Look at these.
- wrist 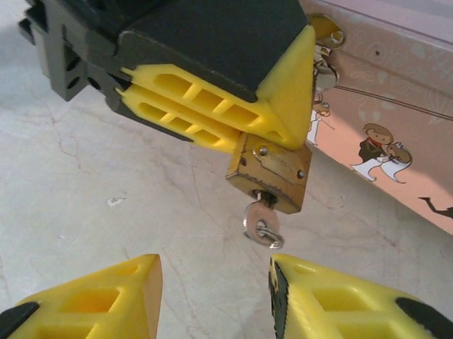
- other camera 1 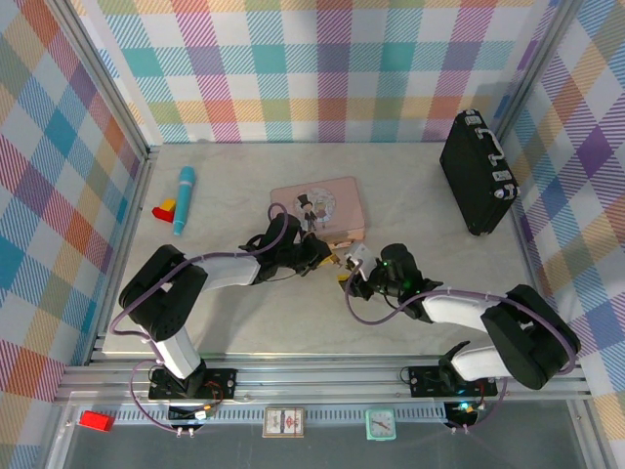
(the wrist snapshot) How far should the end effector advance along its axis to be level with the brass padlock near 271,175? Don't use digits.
two centimetres
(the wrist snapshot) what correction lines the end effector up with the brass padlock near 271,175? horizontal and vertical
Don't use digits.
right: two centimetres; up: two centimetres
